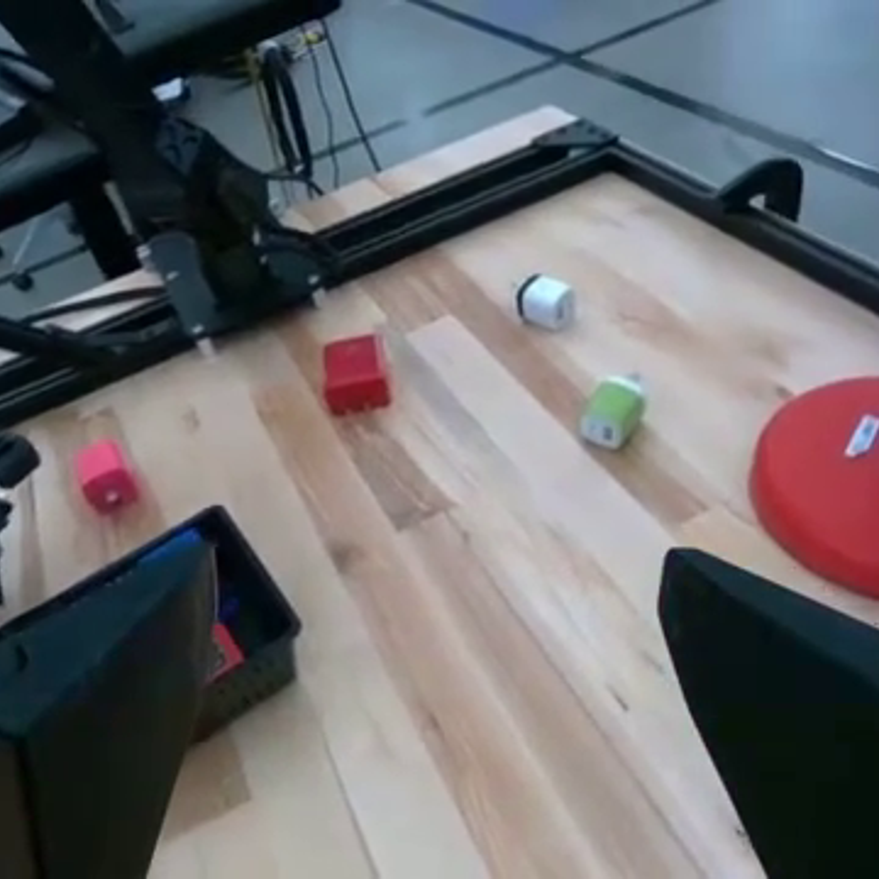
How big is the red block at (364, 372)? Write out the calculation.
True size ≈ 4.4 cm
Endpoints: (325, 379), (386, 369)
Size in pixels = √((386 − 325)² + (379 − 369)²) = 62 px
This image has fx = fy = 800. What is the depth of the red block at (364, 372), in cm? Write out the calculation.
Distance from the camera = focal length × true size ÷ size in pixels = 800 × 4.4 ÷ 62 = 56.8 cm
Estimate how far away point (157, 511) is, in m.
0.552
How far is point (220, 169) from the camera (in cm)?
61.1
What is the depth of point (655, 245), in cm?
65.0
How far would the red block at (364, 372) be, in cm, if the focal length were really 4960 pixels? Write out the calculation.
Distance from the camera = focal length × true size ÷ size in pixels = 4960 × 4.4 ÷ 62 = 352.0 cm
